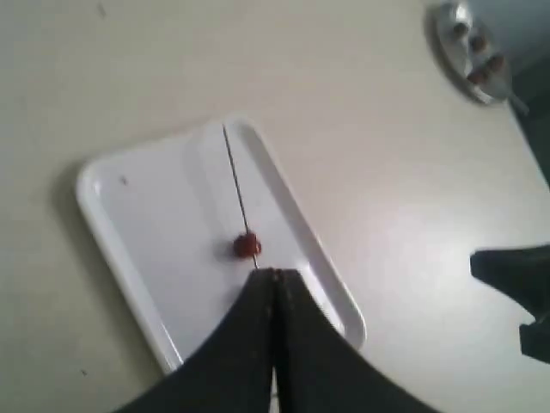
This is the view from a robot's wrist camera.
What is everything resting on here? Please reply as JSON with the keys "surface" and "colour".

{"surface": "smooth tabletop", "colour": "beige"}

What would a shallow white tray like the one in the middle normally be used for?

Holding or carrying small items

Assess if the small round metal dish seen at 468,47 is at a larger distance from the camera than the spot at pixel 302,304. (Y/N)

Y.

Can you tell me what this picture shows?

A view from above of a shallow white tray holding a small dark red item on a thin dark stick, with a metal dish of similar reddish items at the upper right and dark gripper parts at the edges.

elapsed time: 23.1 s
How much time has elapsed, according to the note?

23.1 s

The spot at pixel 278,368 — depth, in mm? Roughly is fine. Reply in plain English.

The spot at pixel 278,368 is at a depth of 101 mm.

